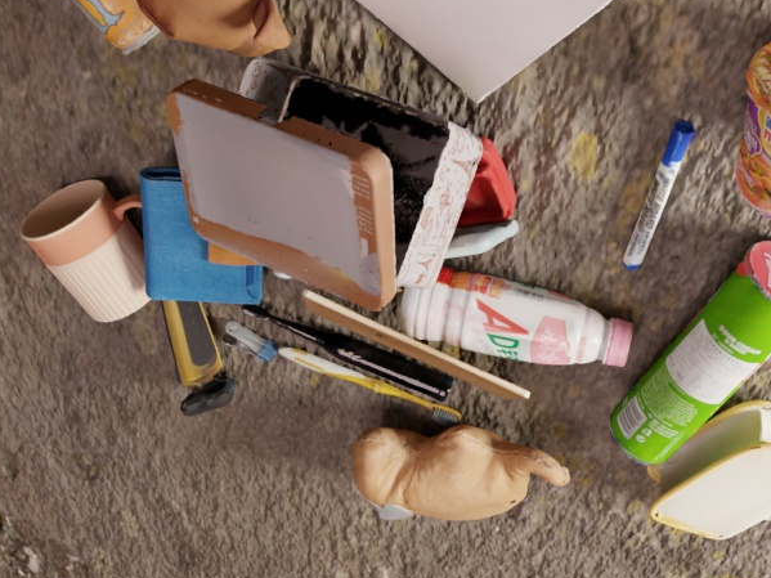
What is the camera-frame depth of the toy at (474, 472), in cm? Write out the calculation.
Edges: (353, 472), (569, 472)
Real size parallel to the image plane ≈ 21.3 cm
Size in pixels = 569 − 353 = 216 px
Focal length ≈ 1180 px
Distance from the camera = focal length × real size ÷ size in pixels = 1180 × 21.3 ÷ 216 = 116.4 cm
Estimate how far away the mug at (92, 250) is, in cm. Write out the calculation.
Edges: (93, 178), (94, 320)
Real size parallel to the image plane ≈ 12.9 cm
Size in pixels = √((94 − 93)² + (320 − 178)²) = 142 px
Distance from the camera = focal length × real size ÷ size in pixels = 1180 × 12.9 ÷ 142 = 107.2 cm
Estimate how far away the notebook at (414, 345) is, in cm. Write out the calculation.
Edges: (302, 296), (522, 398)
Real size parallel to the image plane ≈ 21.7 cm
Size in pixels = √((522 − 302)² + (398 − 296)²) = 242 px
Distance from the camera = focal length × real size ÷ size in pixels = 1180 × 21.7 ÷ 242 = 105.8 cm
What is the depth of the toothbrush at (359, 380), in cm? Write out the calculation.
Edges: (278, 348), (461, 421)
Real size parallel to the image plane ≈ 19.3 cm
Size in pixels = √((461 − 278)² + (421 − 348)²) = 197 px
Distance from the camera = focal length × real size ÷ size in pixels = 1180 × 19.3 ÷ 197 = 115.6 cm
